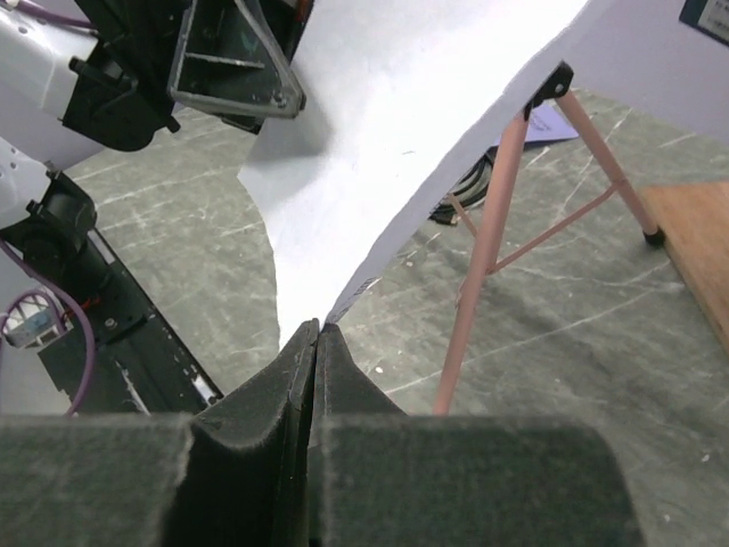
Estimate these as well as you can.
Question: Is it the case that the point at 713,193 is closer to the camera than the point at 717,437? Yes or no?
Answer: No.

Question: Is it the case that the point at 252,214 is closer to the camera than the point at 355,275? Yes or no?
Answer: No.

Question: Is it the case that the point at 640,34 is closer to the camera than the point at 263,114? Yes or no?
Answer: No.

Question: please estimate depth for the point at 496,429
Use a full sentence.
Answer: The point at 496,429 lies at roughly 3.4cm from the camera.

